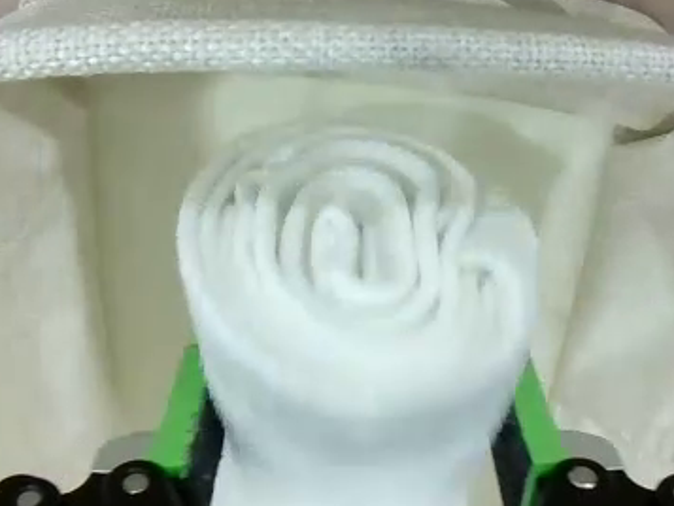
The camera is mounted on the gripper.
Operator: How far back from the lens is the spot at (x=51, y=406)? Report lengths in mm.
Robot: approx. 201 mm
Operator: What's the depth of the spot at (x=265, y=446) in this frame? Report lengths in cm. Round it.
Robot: approx. 12 cm
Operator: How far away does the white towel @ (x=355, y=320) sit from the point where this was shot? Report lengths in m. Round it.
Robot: approx. 0.11 m
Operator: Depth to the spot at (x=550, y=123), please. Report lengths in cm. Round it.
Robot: approx. 22 cm
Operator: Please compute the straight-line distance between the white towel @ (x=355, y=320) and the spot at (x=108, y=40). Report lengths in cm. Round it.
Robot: approx. 6 cm
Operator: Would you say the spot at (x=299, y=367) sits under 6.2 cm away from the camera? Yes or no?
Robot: no
